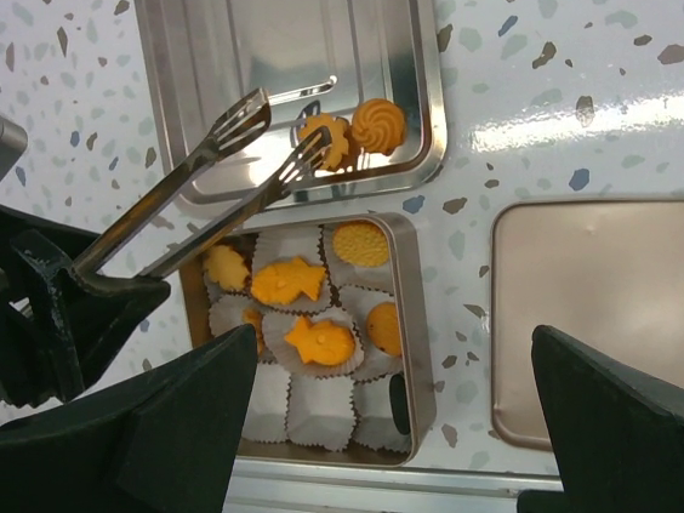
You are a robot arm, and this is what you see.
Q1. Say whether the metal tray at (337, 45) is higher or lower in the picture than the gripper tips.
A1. higher

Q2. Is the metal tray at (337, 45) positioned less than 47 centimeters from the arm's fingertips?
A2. yes

